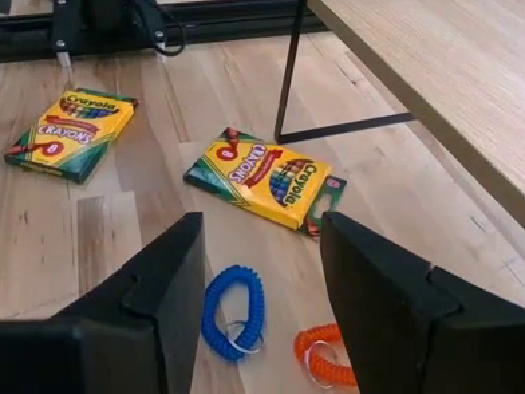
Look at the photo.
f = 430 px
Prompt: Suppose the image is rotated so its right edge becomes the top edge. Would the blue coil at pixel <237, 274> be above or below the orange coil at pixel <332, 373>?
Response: below

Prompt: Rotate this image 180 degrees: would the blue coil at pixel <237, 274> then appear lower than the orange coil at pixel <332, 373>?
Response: yes

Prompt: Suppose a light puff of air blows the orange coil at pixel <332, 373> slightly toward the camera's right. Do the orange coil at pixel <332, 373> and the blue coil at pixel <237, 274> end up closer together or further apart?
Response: further apart

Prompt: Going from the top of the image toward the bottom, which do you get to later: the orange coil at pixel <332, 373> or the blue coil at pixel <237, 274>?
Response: the orange coil

